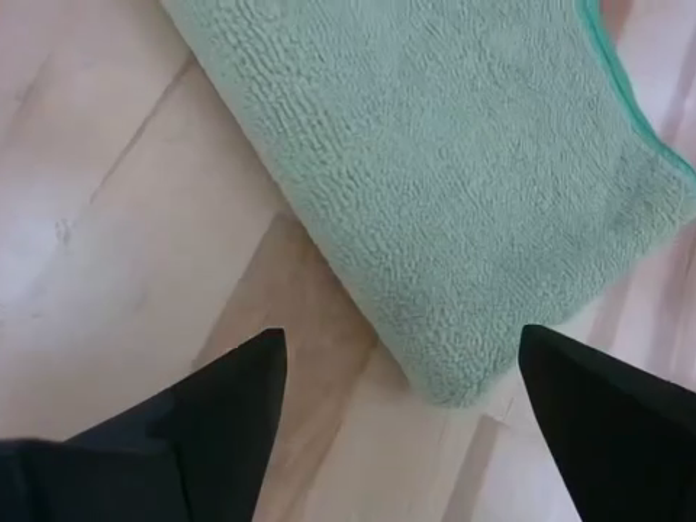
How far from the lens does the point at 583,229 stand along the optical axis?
0.537ft

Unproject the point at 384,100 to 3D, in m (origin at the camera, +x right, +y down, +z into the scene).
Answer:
(0.011, -0.048, 0.142)

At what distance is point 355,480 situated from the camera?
13.6cm

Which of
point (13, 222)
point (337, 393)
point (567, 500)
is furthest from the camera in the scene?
point (567, 500)

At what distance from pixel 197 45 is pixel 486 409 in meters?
0.138

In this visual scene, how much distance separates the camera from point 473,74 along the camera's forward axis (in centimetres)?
15.4

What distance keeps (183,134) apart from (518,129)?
0.353 feet

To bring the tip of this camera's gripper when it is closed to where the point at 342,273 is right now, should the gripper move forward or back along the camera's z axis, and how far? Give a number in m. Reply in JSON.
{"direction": "forward", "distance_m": 0.021}

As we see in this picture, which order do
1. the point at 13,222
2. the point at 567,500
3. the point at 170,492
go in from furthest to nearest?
the point at 567,500, the point at 13,222, the point at 170,492

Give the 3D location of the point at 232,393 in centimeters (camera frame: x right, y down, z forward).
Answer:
(-1.8, 2.1, 7.4)

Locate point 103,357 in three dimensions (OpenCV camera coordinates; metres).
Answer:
(-0.061, 0.024, 0.118)

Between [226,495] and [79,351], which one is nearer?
[226,495]

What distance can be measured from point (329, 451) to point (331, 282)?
0.160 ft

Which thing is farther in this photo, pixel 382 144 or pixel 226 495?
pixel 382 144

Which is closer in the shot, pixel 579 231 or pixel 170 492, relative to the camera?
pixel 170 492

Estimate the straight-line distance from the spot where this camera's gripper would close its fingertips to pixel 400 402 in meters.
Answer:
0.041

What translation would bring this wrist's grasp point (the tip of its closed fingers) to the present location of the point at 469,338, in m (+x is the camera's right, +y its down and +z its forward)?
(0.024, 0.003, 0.032)

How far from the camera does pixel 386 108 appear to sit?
14.1 centimetres

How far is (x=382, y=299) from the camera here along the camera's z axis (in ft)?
0.435

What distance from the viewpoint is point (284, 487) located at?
0.423ft

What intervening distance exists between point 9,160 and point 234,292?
2.49 inches

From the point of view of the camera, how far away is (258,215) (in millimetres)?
135

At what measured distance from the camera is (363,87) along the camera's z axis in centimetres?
13.8

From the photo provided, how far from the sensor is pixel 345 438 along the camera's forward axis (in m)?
0.136

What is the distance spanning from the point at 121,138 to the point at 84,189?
16 mm

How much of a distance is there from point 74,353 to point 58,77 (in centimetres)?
7.1

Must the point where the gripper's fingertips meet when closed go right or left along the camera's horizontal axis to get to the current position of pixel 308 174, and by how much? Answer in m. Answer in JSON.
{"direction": "left", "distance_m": 0.023}
